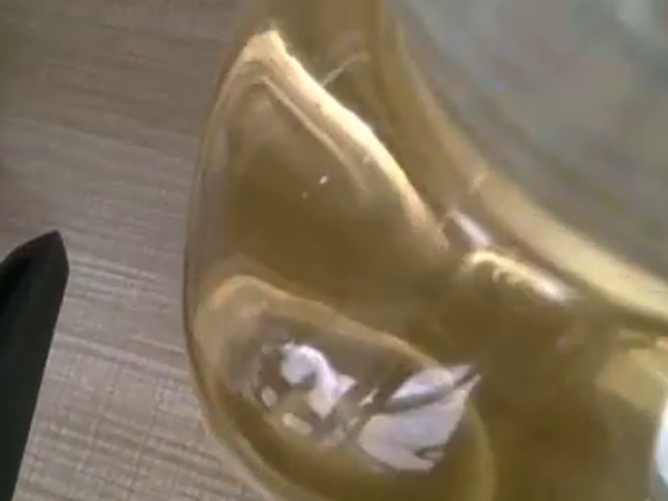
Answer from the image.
Operator: Pixel 85,98 closer than 10 centimetres to the lens?
A: No
B: Yes
Robot: A: No
Operator: distance from camera to pixel 87,480?
A: 4.5 centimetres
B: 9.0 centimetres
C: 18.1 centimetres
Robot: C: 18.1 centimetres
Operator: Can you estimate how far pixel 171,276 is from pixel 144,230 in centimeters?
Robot: 2.1 centimetres
